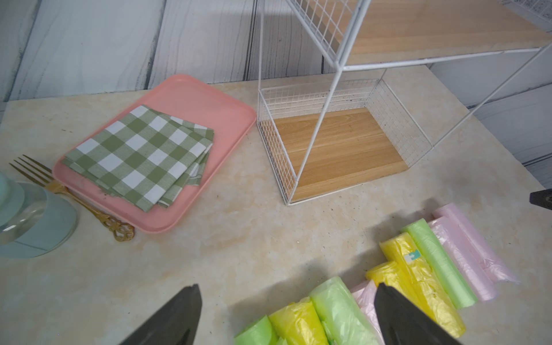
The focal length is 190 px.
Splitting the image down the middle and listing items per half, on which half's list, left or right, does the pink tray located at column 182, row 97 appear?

Left.

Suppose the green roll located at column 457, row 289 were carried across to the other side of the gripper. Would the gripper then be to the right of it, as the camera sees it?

Yes.

